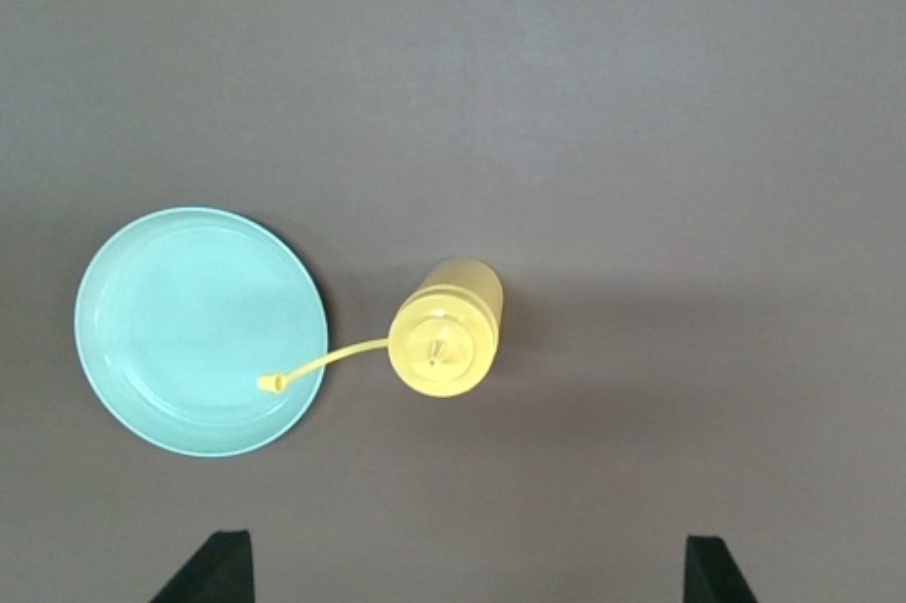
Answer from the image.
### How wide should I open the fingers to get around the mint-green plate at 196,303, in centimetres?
roughly 19.6 centimetres

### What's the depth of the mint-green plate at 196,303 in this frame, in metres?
Looks like 0.582 metres.

